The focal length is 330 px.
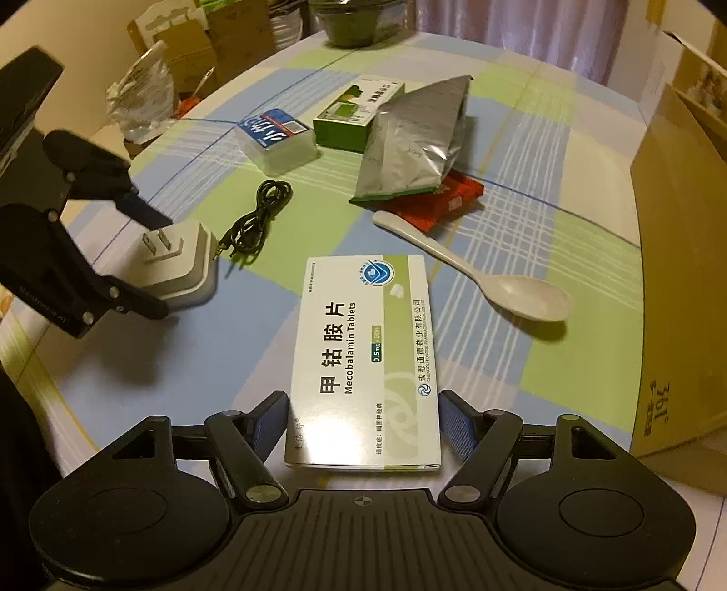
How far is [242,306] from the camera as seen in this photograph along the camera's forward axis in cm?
21.6

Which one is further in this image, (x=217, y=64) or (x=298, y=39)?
(x=298, y=39)

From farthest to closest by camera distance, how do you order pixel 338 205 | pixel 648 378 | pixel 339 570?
pixel 338 205 > pixel 648 378 > pixel 339 570

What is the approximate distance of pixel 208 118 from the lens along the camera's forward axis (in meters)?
0.352

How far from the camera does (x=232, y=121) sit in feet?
1.114

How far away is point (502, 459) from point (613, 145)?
1.425ft

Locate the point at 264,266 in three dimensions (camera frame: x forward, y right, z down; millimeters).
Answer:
(230, -66, -34)

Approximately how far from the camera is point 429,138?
217mm

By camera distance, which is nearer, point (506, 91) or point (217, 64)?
point (506, 91)

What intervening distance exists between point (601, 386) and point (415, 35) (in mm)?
638

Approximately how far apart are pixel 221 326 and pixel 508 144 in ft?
1.000

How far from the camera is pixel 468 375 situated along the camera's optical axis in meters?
0.185

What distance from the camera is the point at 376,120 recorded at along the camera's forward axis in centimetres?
24.2

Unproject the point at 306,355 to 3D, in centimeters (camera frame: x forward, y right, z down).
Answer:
(15.5, -2.4, 1.8)

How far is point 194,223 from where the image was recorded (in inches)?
8.49

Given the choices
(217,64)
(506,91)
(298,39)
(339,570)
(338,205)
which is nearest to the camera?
(339,570)

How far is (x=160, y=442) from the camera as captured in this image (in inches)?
2.75

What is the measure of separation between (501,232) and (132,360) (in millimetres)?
282

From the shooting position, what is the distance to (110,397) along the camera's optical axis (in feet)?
0.623

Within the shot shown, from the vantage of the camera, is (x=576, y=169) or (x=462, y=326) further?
(x=576, y=169)

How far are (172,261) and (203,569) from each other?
20.8 cm

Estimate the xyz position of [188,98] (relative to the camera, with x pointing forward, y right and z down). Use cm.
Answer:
(82.6, -54.3, -68.7)

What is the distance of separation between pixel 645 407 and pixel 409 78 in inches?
17.30
